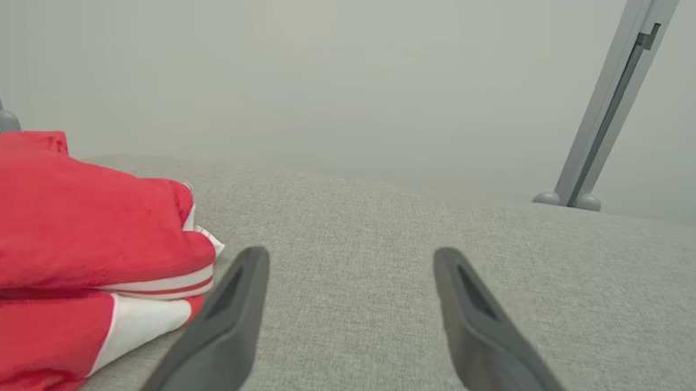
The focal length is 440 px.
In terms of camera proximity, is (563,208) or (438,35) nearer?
(563,208)

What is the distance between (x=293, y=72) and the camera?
67.7cm

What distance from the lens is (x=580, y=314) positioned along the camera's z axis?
25.8 cm

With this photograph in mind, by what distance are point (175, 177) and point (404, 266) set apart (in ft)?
0.780

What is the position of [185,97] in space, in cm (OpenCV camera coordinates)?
(-26.4, -15.8, 72.9)

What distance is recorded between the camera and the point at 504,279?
28.3 centimetres

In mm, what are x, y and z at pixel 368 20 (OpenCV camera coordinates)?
(29, -242, 622)

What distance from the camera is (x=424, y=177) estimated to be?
716 mm

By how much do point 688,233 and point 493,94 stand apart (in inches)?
13.12

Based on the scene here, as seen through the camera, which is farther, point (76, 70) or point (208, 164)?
point (76, 70)

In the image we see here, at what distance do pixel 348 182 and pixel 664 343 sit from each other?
0.927 ft

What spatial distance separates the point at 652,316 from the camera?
261 millimetres

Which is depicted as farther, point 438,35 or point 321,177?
point 438,35

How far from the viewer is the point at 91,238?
21.5 cm

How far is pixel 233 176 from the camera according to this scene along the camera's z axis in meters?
0.415

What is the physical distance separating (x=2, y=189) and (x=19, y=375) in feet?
0.311

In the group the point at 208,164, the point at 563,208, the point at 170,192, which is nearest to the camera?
the point at 170,192

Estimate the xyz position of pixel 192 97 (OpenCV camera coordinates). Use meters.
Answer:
(-0.252, -0.158, 0.727)

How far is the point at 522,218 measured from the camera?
0.377 meters

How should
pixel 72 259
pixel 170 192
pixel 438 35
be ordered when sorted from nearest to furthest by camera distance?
1. pixel 72 259
2. pixel 170 192
3. pixel 438 35

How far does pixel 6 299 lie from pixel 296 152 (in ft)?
1.841

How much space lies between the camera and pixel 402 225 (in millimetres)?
342

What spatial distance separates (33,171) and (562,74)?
61.8cm
